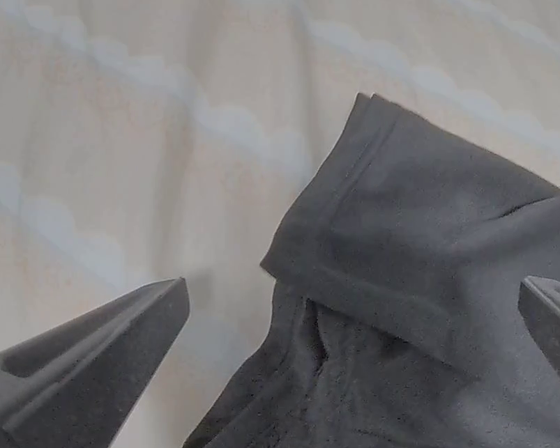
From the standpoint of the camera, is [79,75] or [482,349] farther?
[79,75]

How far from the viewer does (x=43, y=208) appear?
0.139 metres

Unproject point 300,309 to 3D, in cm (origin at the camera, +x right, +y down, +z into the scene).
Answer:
(0.7, 3.0, 13.2)

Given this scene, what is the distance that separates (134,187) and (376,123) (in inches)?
4.04

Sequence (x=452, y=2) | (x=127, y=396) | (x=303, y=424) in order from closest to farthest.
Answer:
(x=127, y=396) → (x=303, y=424) → (x=452, y=2)

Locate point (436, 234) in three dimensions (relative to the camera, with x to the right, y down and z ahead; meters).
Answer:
(0.060, 0.006, 0.135)

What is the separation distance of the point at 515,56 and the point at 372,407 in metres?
0.200

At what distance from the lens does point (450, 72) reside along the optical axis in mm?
165

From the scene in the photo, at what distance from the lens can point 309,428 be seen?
121mm

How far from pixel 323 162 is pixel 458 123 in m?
0.074

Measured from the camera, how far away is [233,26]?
0.162 metres

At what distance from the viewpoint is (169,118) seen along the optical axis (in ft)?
0.493

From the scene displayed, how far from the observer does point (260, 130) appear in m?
0.151

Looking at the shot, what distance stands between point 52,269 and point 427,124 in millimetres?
166

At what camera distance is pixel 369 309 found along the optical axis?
12.8 centimetres

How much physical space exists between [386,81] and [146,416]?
172mm

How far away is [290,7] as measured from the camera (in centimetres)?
16.5

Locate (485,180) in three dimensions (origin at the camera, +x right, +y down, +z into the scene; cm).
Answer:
(8.8, -1.5, 14.1)

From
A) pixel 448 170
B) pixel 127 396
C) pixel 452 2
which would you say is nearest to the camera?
pixel 127 396

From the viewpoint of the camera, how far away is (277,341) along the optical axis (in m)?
0.131

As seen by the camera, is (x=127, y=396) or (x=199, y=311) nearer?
(x=127, y=396)

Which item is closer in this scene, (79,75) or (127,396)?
(127,396)

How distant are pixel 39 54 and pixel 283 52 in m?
0.124
